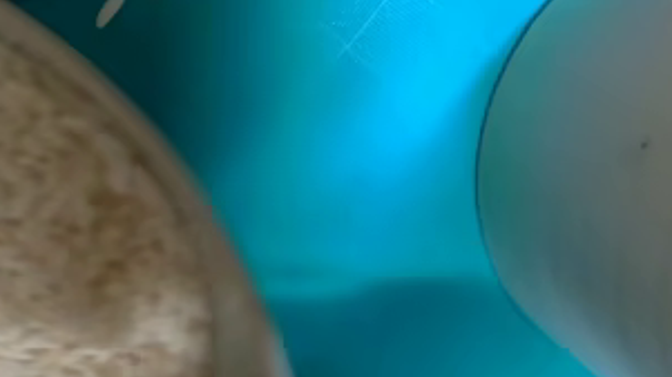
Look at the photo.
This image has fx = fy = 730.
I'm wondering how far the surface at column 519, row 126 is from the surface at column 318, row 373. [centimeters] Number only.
5.2
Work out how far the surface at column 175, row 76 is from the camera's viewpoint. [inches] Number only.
4.2
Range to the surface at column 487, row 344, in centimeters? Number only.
12.7
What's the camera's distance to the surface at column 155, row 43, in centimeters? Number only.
10.4
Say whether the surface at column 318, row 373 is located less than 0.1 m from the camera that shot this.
no
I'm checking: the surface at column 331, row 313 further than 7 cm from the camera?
yes
